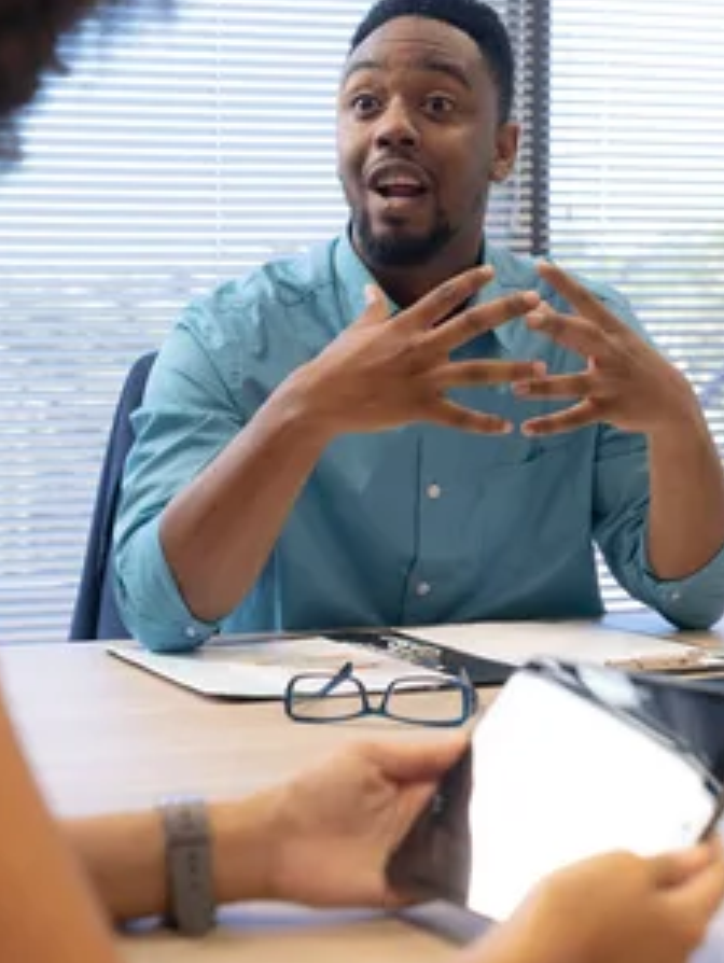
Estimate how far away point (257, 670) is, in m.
1.89
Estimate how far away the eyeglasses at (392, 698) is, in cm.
168.7
